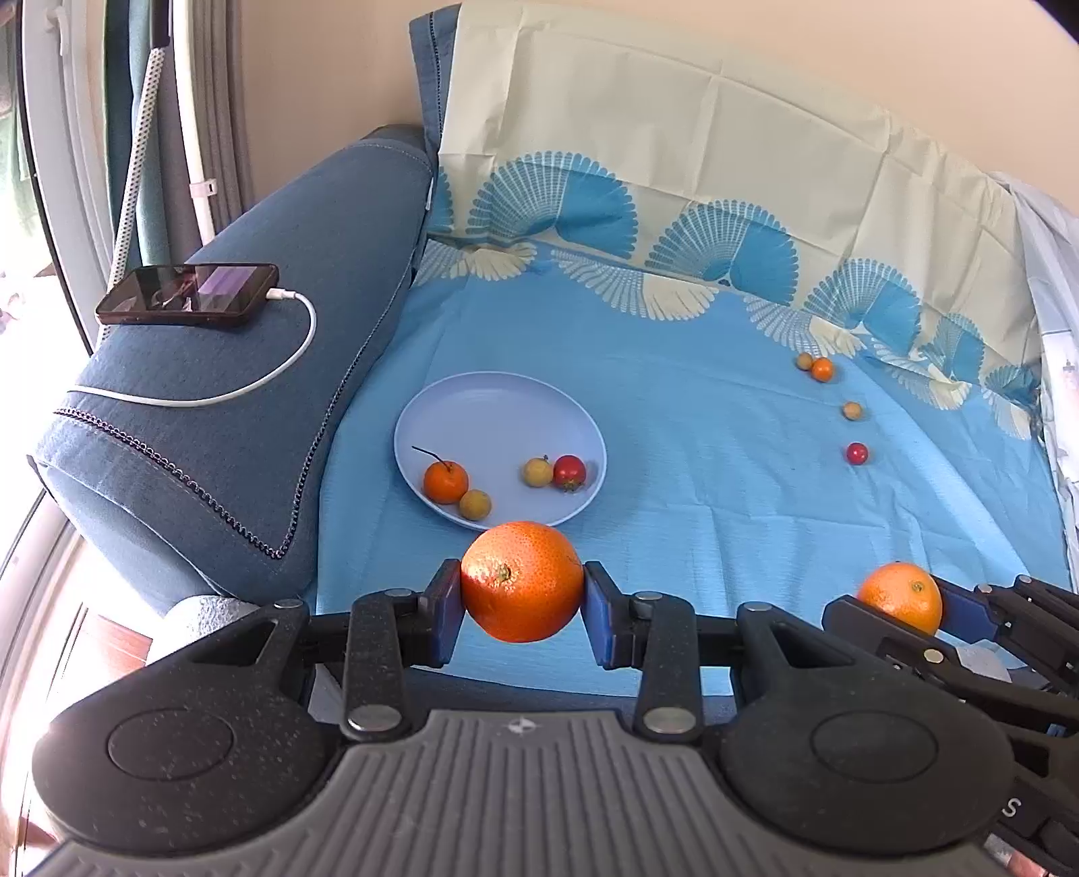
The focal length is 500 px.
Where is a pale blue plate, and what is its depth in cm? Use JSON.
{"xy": [499, 411], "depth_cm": 51.4}
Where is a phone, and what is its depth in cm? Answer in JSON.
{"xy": [189, 303], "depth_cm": 31.1}
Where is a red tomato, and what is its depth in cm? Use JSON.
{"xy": [570, 470], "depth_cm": 45.7}
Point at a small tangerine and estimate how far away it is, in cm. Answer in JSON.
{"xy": [444, 481], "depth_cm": 42.0}
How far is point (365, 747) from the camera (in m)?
0.05
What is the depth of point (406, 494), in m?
0.43
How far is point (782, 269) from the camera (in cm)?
73.6
